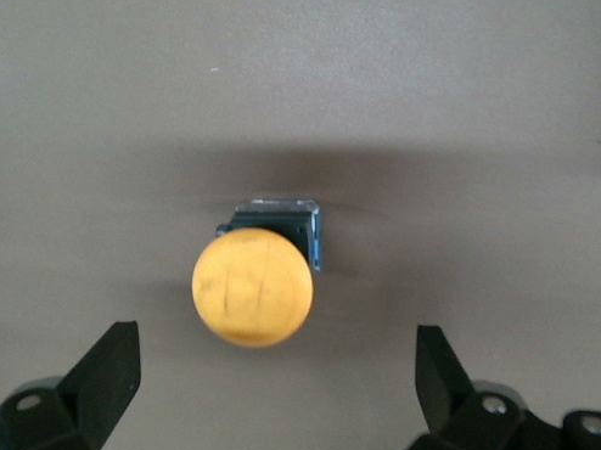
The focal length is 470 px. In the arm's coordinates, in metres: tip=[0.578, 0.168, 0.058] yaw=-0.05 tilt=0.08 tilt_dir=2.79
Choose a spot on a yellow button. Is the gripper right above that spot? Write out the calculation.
Yellow button: at (252, 282)
Spot straight below the gripper: (282, 337)
Error right in the picture ~ -0.006 m
Error up in the picture ~ 0.025 m
Picture right, in the arm's axes = (cos(yaw), sin(yaw)) = (cos(-0.05), sin(-0.05)) = (0.999, -0.050)
Picture up, in the arm's axes = (-sin(yaw), cos(yaw)) = (0.050, 0.999)
Move = error right * picture right + error up * picture up = -0.006 * (0.999, -0.050) + 0.025 * (0.050, 0.999) = (-0.005, 0.025) m
New position = tip + move = (0.578, 0.168) + (-0.005, 0.025) = (0.573, 0.193) m
Length of the move = sqrt((-0.005)**2 + 0.025**2) = 0.025 m
Lined up (within 0.02 m)? 0.025 >= 0.02, so no
